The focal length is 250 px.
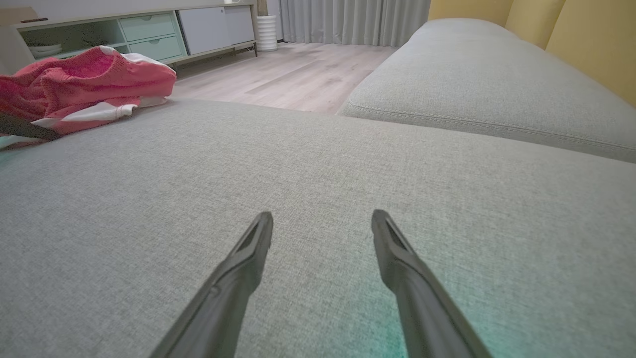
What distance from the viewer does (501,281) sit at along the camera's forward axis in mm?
113

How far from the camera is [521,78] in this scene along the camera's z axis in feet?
1.49

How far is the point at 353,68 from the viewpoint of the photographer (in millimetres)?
2140

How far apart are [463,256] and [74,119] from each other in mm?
423

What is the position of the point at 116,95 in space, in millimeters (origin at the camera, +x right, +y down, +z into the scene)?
(-276, -142, 324)

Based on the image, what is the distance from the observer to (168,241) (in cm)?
13.9

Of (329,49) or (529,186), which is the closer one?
(529,186)

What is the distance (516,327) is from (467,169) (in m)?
0.12

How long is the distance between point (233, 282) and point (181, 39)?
2494mm

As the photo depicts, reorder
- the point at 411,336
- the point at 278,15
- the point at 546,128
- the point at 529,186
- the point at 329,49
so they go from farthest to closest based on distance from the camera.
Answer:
the point at 278,15
the point at 329,49
the point at 546,128
the point at 529,186
the point at 411,336

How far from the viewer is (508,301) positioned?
4.14 inches

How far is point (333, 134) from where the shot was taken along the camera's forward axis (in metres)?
0.25

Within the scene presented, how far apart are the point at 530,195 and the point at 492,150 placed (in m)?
0.08

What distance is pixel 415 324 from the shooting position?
64 mm

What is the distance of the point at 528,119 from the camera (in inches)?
14.55

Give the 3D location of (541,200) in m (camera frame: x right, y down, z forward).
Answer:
(0.148, 0.001, 0.157)

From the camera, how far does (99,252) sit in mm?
137

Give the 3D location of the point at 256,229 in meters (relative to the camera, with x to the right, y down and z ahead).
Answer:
(-0.024, 0.012, 0.096)

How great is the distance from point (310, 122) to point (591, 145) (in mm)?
412

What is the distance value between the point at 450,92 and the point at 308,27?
3.73 metres

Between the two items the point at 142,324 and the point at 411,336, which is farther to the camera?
the point at 142,324

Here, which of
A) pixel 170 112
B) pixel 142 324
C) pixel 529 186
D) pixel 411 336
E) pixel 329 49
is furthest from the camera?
pixel 329 49

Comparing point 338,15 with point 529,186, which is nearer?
point 529,186
